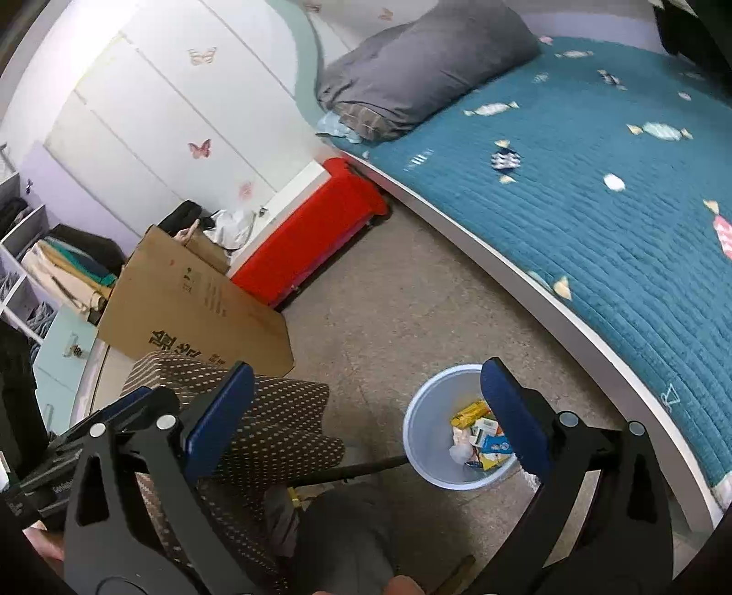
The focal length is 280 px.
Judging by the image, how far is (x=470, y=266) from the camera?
0.959 meters

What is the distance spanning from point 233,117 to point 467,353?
1471mm

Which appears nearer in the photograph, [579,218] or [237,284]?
[579,218]

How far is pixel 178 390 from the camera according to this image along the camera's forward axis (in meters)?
0.233

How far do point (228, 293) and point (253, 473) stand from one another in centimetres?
100.4

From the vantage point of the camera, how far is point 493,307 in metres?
0.821

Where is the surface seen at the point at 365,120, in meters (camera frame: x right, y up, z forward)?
(-0.008, 0.520, 0.804)

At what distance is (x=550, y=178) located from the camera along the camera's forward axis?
1.373 feet

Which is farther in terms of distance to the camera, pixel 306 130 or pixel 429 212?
pixel 306 130

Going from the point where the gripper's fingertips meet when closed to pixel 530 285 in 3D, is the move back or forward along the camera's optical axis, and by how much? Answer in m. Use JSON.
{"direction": "forward", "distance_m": 0.257}

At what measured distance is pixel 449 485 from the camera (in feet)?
1.272

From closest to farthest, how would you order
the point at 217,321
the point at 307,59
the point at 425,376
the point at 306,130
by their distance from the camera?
1. the point at 425,376
2. the point at 217,321
3. the point at 307,59
4. the point at 306,130

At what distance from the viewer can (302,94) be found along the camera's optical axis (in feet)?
3.860

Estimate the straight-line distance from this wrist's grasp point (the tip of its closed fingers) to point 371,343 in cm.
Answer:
92.5

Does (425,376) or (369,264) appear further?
(369,264)

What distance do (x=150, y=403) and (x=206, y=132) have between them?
148.7 centimetres

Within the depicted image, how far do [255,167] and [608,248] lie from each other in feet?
4.958

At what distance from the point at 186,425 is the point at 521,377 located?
2.588ft

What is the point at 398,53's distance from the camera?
0.728 meters

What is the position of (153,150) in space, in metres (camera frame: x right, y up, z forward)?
(-1.122, 0.684, 1.029)

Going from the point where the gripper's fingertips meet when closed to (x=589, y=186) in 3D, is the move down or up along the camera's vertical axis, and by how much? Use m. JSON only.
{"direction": "up", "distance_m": 0.201}

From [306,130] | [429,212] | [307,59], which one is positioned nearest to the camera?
[429,212]

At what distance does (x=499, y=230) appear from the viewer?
438 millimetres

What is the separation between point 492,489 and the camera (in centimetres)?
52.4

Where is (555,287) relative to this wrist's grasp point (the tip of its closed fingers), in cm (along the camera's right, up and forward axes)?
(26.2, 2.8, 20.4)

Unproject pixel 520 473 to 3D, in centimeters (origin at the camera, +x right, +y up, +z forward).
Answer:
(38.2, -48.4, 50.7)

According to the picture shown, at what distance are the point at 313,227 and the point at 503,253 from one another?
38.82 inches
